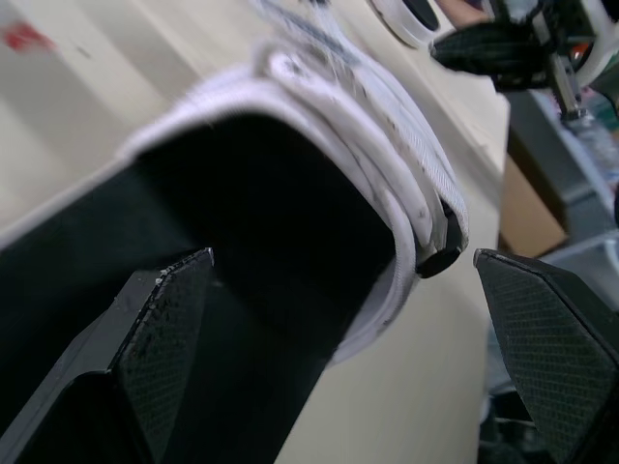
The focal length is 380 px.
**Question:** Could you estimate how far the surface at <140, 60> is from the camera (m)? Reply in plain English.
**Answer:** In this image, the depth of the surface at <140, 60> is roughly 0.164 m.

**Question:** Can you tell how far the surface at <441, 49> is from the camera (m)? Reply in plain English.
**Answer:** The estimated depth of the surface at <441, 49> from the camera is 0.226 m.

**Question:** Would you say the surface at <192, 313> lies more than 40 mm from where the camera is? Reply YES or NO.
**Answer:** YES

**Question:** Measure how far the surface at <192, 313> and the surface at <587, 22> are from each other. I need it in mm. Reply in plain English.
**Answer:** As the crow flies, the surface at <192, 313> to the surface at <587, 22> is 250 mm.

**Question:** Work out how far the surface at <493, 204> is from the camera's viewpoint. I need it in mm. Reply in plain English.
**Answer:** Seen from the camera, the surface at <493, 204> lies at a depth of 362 mm.

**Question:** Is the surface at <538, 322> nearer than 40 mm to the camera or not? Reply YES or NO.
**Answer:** NO

